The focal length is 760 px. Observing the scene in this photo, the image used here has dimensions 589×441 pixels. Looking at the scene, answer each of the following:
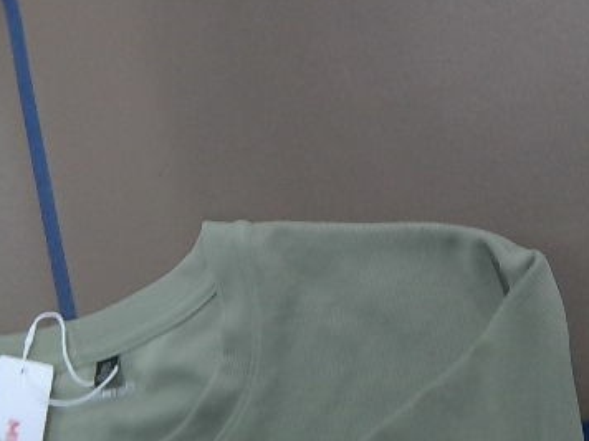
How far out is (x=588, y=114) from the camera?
34.1cm

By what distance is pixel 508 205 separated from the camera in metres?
0.351

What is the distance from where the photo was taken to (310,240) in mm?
388

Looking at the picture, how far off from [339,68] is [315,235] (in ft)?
0.289

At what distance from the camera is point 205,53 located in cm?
42.9

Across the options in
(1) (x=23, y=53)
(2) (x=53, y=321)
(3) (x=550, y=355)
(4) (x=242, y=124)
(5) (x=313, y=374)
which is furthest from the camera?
(1) (x=23, y=53)

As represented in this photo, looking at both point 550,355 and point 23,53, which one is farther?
point 23,53

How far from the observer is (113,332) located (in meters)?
0.426

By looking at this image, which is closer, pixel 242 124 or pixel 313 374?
pixel 313 374

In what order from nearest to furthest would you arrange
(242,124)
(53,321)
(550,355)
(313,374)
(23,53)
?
(550,355) → (313,374) → (242,124) → (53,321) → (23,53)

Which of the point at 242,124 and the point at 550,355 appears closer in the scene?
the point at 550,355

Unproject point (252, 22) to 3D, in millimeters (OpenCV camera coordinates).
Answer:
(-23, -108, 420)

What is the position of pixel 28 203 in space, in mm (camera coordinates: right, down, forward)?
(-152, -10, 462)

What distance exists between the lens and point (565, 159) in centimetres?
34.3

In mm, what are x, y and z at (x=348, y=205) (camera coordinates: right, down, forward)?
(27, -7, 383)

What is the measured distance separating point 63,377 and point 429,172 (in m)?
0.227

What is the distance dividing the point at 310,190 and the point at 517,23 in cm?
13.2

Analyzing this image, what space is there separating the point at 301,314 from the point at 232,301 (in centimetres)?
3.9

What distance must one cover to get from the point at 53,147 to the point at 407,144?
212 mm

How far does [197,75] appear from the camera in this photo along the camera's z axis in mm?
429

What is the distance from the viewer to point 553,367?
331 mm

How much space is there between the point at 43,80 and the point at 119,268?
0.127 m

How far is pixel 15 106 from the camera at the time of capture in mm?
476
